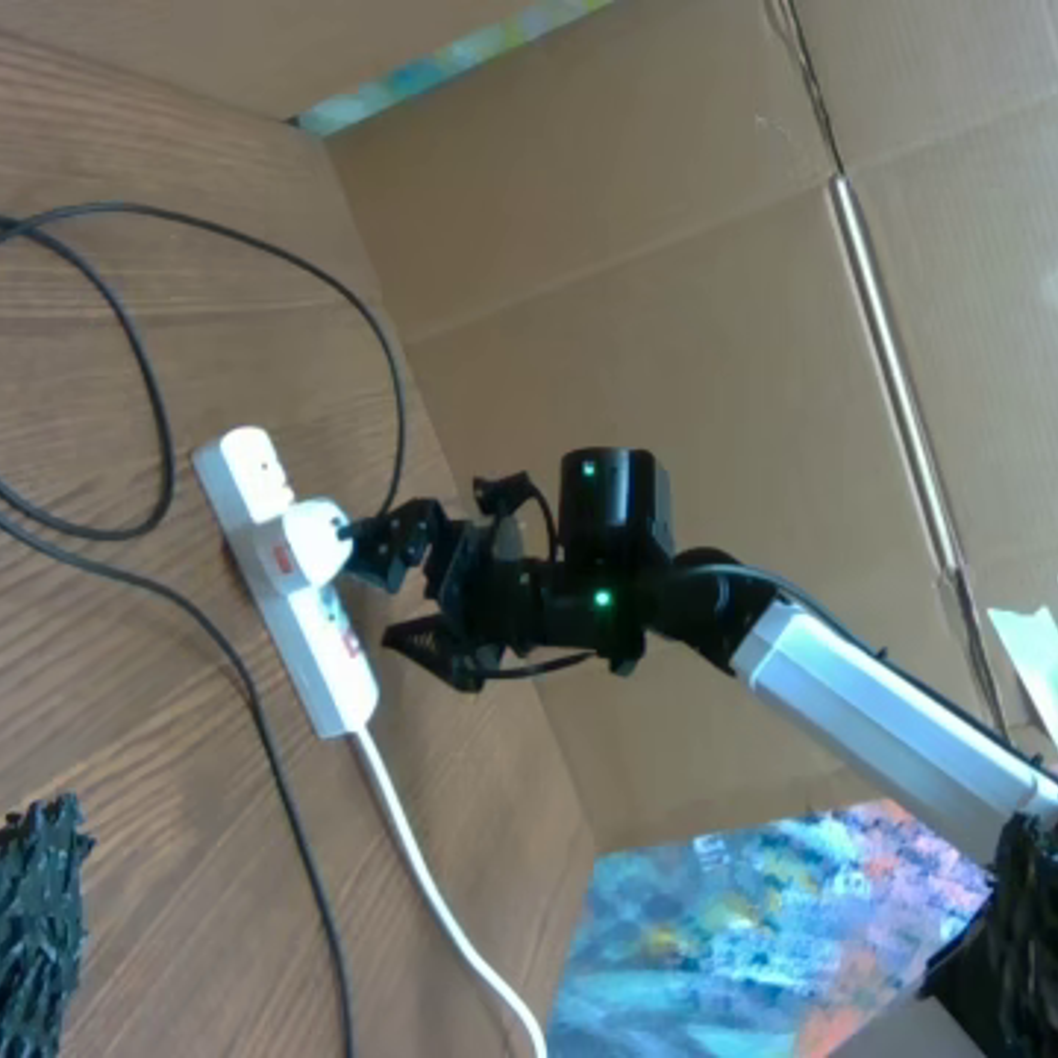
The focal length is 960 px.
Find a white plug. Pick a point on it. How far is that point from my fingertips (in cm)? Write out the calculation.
Where the fingertips would meet: pixel (539, 869), depth ~ 9.5 cm
White plug: pixel (289, 548), depth ~ 56.5 cm
Ahead = object depth - fingertip depth = 56.5 - 9.5 = 47.0 cm
Right of the fingertips ~ -15.2 cm
Down from the fingertips ~ -2.4 cm
Distance = sqrt(ahead**2 + right**2 + down**2) = sqrt(47.0**2 + (-15.2)**2 + (-2.4)**2) = 49.5 cm
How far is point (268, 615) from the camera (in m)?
0.597
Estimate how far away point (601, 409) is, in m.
0.930
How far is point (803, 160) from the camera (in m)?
0.840
